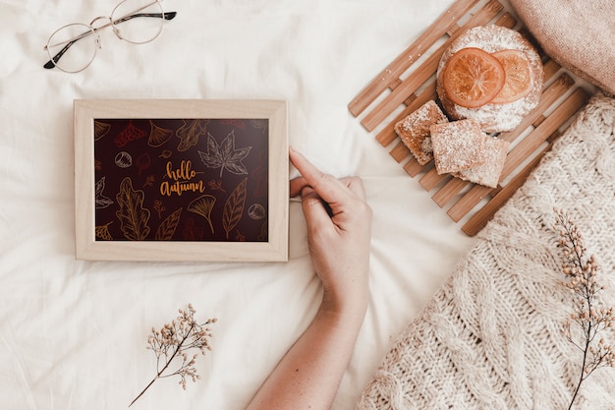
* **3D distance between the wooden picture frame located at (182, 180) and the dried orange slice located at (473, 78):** 0.30 m
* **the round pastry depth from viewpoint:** 0.75 m
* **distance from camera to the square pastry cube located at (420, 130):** 0.77 m
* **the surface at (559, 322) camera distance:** 0.71 m
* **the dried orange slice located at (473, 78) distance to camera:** 0.74 m
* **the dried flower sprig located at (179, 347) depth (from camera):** 0.77 m
